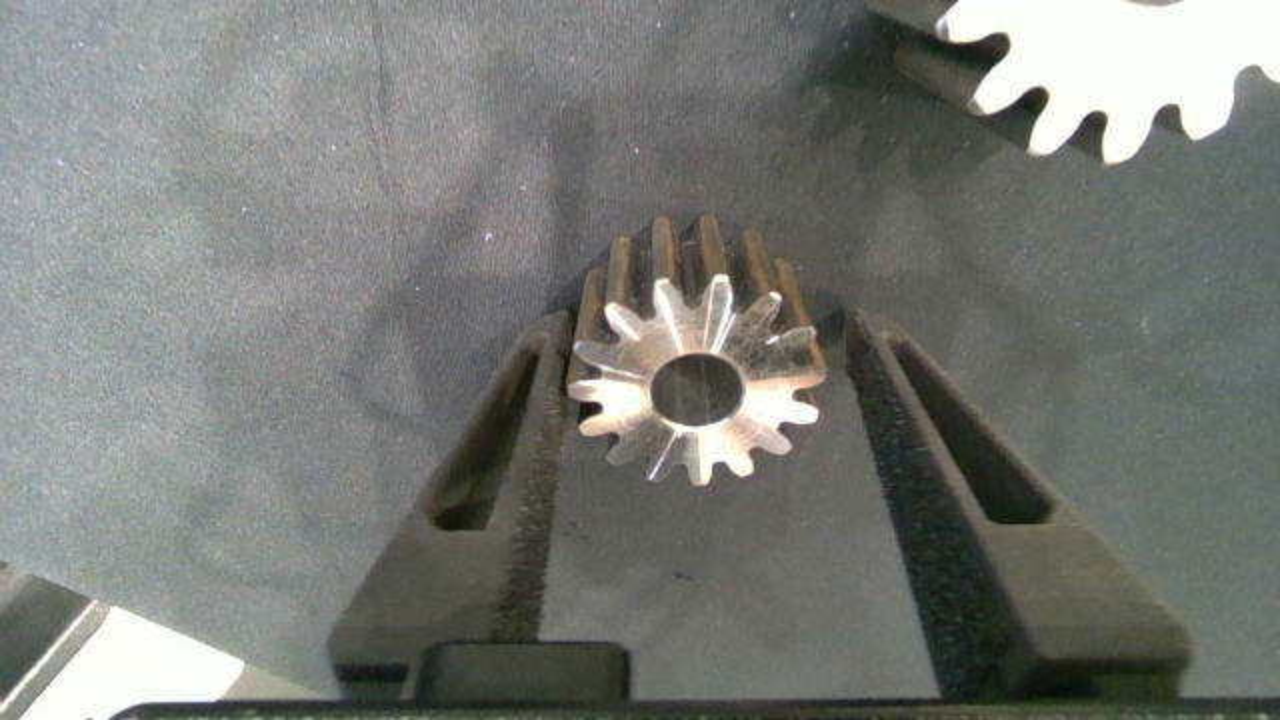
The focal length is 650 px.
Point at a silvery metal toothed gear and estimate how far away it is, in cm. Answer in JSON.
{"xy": [695, 361], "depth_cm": 10.9}
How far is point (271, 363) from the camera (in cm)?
13.1
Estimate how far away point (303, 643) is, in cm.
18.5
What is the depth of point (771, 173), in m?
0.110
